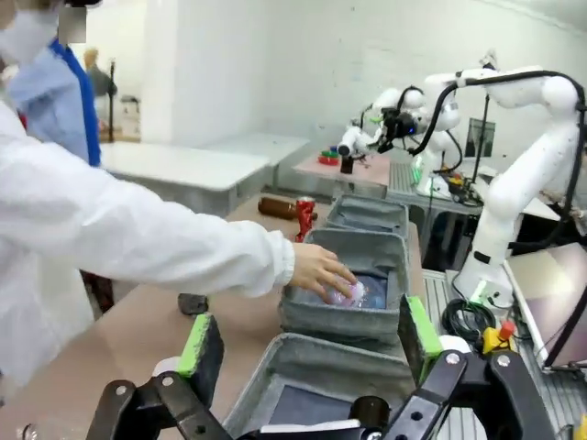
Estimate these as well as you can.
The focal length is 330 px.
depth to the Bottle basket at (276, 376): 47.0 cm
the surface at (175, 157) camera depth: 169.6 cm
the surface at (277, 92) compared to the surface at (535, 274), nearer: the surface at (535, 274)
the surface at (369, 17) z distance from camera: 281.2 cm
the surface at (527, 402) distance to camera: 6.5 cm
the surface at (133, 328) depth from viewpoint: 52.8 cm
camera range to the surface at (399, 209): 103.2 cm
